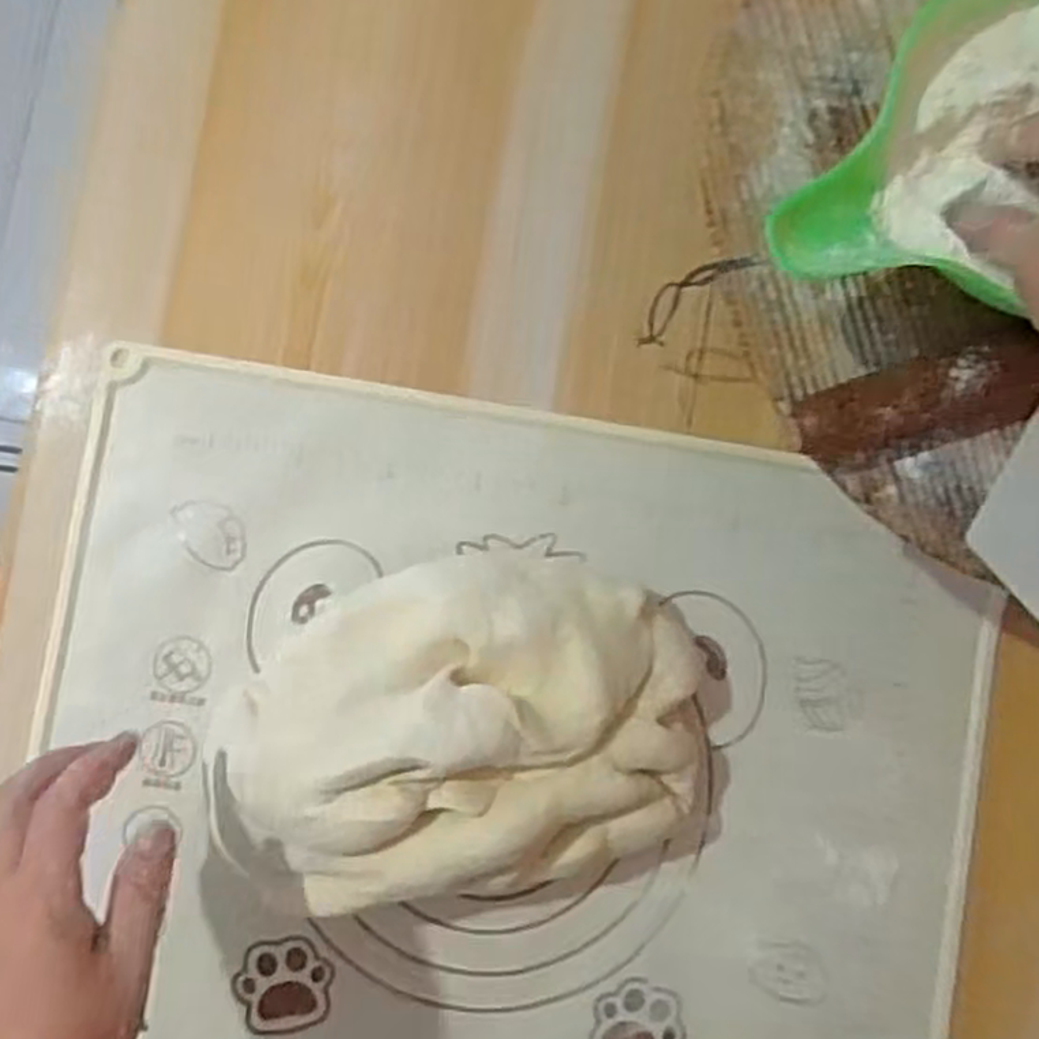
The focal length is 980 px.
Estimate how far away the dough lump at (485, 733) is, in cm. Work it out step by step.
Opposite edges: (203, 748), (702, 748)
Actual size ≈ 24.2 cm
Size in the image = 702 − 203 = 499 px
Depth = focal length × actual size ÷ size in the image = 980 × 24.2 ÷ 499 = 47.5 cm
